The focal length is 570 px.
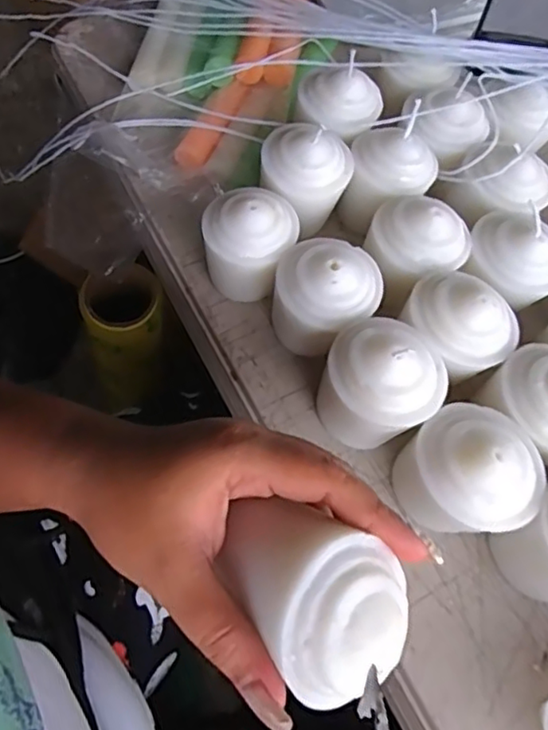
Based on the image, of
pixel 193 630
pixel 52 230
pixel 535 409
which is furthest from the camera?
pixel 52 230

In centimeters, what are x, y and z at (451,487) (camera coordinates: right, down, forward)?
(7.7, 5.1, 29.1)

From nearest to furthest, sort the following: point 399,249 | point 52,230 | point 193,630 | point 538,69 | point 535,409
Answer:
1. point 193,630
2. point 535,409
3. point 399,249
4. point 538,69
5. point 52,230

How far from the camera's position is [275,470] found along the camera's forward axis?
229 millimetres

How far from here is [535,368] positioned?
0.317m

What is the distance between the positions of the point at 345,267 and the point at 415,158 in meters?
0.101

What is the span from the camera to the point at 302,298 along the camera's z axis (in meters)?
0.317

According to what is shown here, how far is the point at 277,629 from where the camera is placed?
0.689 feet

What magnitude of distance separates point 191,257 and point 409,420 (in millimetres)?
175

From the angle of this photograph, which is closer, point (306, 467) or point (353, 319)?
point (306, 467)

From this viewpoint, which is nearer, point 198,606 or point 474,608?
point 198,606

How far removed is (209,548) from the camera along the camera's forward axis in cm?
22.7

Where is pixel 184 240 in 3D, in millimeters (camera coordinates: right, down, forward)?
(-65, -90, 389)

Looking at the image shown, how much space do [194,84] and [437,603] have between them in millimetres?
362

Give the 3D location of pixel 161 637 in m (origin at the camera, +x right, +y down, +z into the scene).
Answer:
(-0.090, 0.196, 0.463)

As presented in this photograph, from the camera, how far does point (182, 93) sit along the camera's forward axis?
40.5 centimetres

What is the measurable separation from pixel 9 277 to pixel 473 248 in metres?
1.038

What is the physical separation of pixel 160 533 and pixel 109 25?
451 millimetres

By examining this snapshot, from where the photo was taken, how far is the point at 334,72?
1.213 ft

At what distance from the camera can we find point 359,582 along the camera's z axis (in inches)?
8.38

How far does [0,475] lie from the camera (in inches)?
10.35

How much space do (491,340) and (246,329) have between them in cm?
14.0
